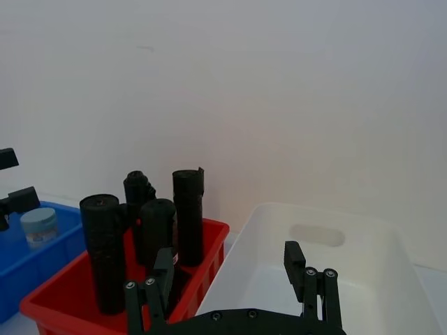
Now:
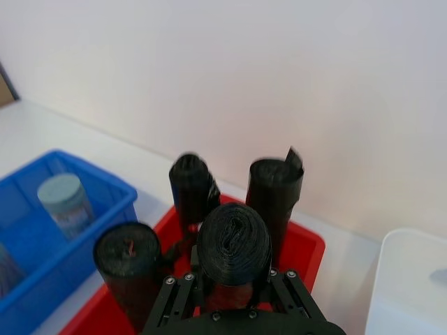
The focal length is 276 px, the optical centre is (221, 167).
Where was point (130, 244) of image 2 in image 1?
[101, 201]
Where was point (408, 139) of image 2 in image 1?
[265, 157]
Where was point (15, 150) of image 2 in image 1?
out of view
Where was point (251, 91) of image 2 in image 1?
[176, 144]
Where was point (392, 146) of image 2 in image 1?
[259, 163]
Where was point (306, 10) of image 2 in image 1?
[198, 96]
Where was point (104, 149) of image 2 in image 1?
hidden
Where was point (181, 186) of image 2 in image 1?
[131, 186]
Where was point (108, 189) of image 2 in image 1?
[74, 219]
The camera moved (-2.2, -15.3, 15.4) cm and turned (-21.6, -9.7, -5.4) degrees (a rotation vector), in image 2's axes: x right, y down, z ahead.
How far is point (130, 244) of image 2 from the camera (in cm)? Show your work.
Same point in image 1: (101, 201)
Lens distortion: small
With the camera's turn undone = (101, 201) rotated by (21.6, 9.7, 5.4) degrees = (153, 87)
Shift in y = 87 - 244 = -157 px
Pixels from centre = 87 - 167 = -80 px
Depth = (focal length * move down - pixels from centre * move ahead) / shift = (276 * (-15.3) - (-80) * 15.4) / (-157) = (-4222.8 - (-1232)) / (-157) = -2990.8 / (-157) = 19.0 cm
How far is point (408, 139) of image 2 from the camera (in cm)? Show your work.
Same point in image 1: (265, 157)
Lens distortion: small
With the camera's turn undone = (265, 157) rotated by (21.6, 9.7, 5.4) degrees = (328, 50)
Shift in y = 50 - 139 = -89 px
Pixels from centre = 50 - 167 = -117 px
Depth = (focal length * move down - pixels from centre * move ahead) / shift = (276 * (-15.3) - (-117) * 15.4) / (-89) = (-4222.8 - (-1801.8)) / (-89) = -2421 / (-89) = 27.2 cm
